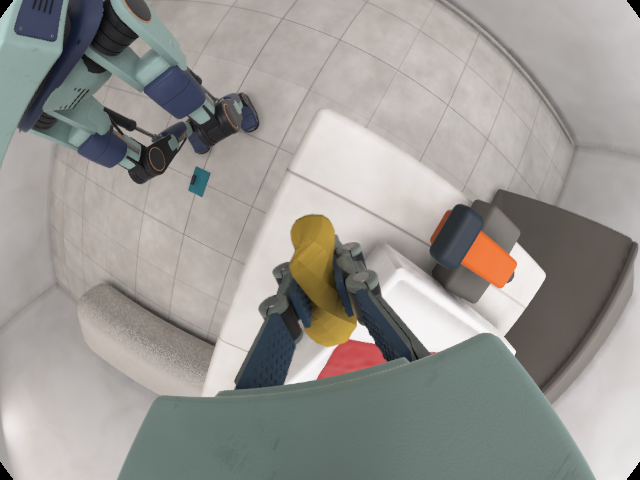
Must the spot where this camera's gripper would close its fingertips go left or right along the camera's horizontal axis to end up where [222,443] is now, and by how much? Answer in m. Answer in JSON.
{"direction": "left", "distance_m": 0.020}

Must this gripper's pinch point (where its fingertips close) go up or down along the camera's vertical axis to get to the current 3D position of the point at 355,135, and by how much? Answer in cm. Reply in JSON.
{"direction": "up", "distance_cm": 13.8}

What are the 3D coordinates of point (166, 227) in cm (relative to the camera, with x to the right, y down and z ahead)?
(-83.1, -6.8, 108.3)

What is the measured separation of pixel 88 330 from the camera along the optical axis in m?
0.901

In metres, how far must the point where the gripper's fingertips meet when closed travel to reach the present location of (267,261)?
0.152

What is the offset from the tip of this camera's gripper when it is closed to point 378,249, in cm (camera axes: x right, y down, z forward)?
(7.2, -0.5, 11.5)

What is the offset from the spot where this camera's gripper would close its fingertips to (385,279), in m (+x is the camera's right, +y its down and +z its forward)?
(0.067, 0.024, 0.063)

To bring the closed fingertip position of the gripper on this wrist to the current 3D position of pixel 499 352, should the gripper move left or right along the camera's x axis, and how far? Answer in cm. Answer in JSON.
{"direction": "right", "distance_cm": 3.4}

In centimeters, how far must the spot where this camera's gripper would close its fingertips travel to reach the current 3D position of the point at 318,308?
4.8

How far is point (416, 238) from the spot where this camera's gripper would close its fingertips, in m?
0.182

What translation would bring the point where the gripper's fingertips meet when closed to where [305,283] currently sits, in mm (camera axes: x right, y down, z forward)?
(-8, 6, -47)

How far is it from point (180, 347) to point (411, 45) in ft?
6.744

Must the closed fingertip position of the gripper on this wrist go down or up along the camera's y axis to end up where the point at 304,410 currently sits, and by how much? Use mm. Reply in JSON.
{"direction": "down", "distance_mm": 16}

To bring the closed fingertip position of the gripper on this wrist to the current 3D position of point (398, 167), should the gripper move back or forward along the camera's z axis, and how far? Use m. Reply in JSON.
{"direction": "forward", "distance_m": 0.095}

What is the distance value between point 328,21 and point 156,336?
6.305 ft

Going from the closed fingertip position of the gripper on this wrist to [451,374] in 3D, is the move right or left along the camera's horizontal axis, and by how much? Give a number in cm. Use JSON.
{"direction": "right", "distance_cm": 2.4}

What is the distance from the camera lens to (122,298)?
114.0 cm

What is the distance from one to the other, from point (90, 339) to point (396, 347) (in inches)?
74.89

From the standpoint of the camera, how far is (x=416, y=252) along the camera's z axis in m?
0.304

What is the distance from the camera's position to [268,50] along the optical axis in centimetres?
80.6
